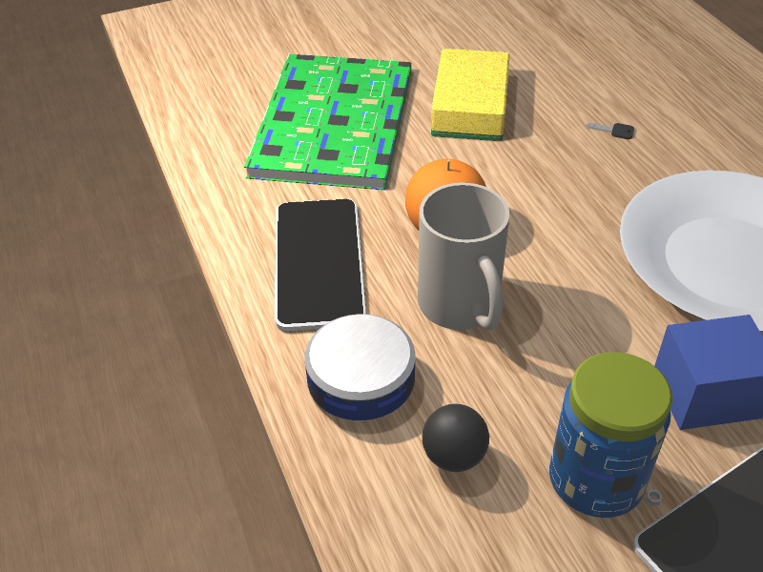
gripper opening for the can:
0.08 metres.
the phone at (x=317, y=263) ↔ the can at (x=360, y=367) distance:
0.15 metres.
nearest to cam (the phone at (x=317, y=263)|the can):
The can.
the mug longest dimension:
0.12 metres.
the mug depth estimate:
0.70 metres.
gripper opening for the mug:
0.07 metres.
